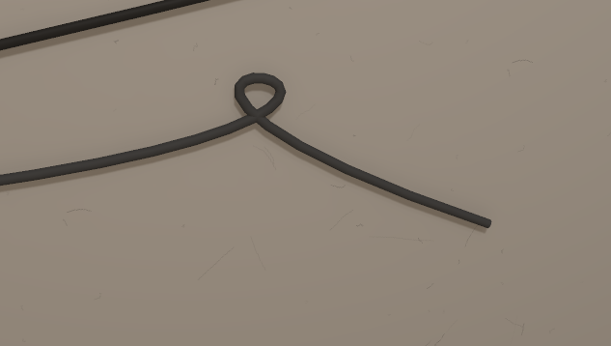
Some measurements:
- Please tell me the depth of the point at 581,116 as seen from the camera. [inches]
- about 12.6 in
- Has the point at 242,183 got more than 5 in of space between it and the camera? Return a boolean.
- true
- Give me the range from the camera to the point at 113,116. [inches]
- about 11.1 in
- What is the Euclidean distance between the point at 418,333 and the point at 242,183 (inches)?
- about 4.6 in
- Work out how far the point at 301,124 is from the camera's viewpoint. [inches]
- about 11.7 in
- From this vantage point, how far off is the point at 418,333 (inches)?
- about 13.4 in
